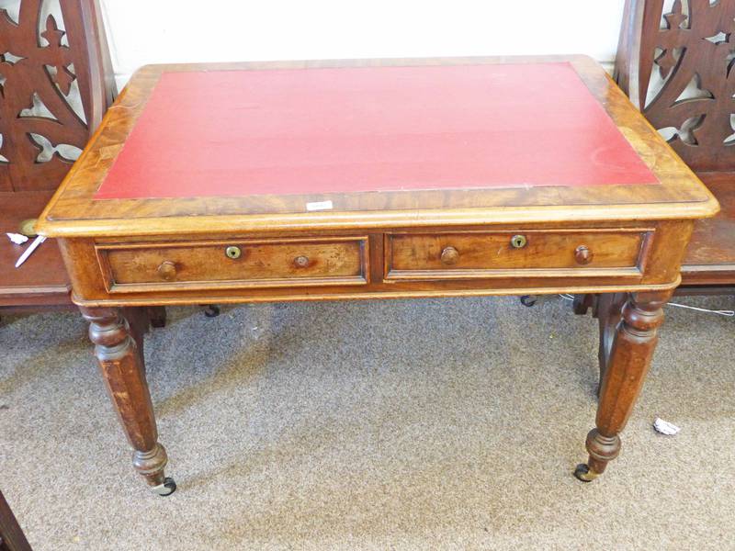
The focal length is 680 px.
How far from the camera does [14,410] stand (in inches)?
70.9

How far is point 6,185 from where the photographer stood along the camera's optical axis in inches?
69.3

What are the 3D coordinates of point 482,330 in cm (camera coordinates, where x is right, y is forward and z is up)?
(34, 204, -16)

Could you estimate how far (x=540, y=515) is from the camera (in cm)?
152

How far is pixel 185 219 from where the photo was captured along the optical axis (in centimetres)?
112

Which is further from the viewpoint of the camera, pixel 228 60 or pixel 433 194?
pixel 228 60

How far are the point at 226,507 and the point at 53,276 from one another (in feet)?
2.09

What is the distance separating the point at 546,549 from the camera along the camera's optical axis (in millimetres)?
1458

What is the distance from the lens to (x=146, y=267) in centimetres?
119

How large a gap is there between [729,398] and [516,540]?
754mm

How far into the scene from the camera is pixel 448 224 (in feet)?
3.71

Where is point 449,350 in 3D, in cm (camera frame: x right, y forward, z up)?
(24, 197, -22)

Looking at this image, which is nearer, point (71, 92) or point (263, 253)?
point (263, 253)

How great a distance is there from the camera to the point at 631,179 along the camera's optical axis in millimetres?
1198

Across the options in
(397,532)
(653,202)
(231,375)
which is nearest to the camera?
(653,202)

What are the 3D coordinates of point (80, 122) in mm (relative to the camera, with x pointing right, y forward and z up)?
(-708, 1688, 377)

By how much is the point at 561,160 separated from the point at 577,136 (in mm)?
115

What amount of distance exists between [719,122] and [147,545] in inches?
66.8

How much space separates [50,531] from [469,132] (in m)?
1.25

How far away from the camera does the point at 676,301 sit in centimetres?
213

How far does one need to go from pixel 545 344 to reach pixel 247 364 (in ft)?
2.80

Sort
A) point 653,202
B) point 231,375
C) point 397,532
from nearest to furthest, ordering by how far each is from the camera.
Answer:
point 653,202, point 397,532, point 231,375

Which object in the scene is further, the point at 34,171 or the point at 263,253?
the point at 34,171
